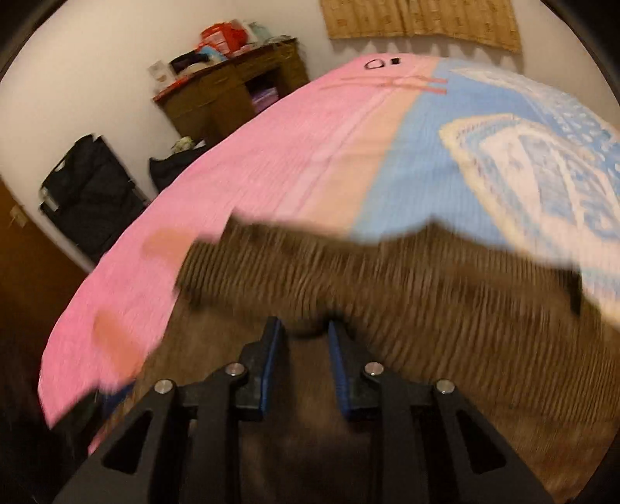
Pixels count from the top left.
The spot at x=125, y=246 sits 26.4 centimetres from the camera.
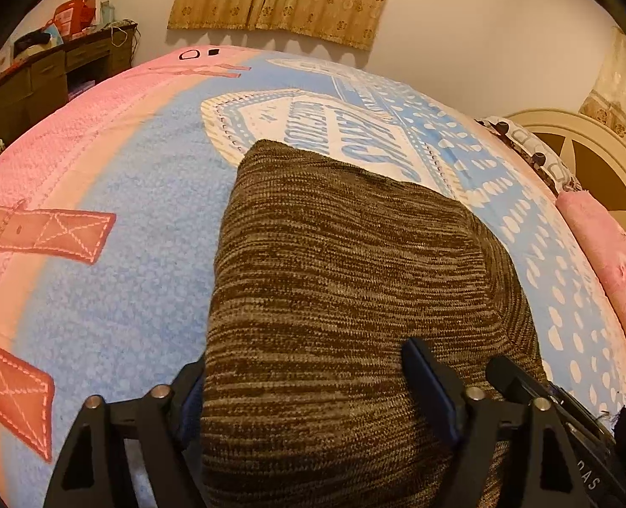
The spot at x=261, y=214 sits 10.8 centimetres from the camera.
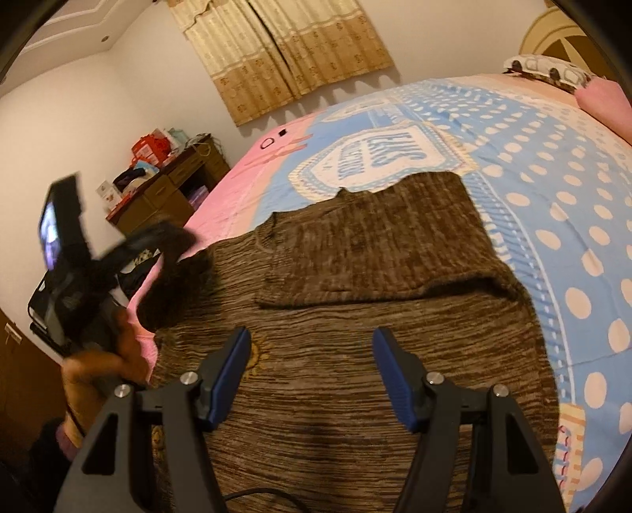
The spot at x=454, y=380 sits 12.0 centimetres from the camera.
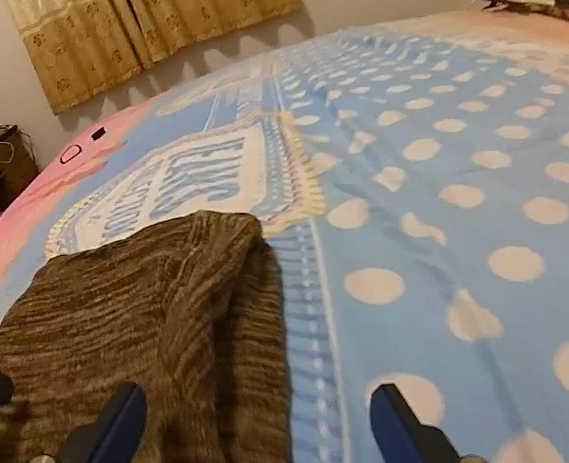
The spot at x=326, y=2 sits 178.2 centimetres from the camera.
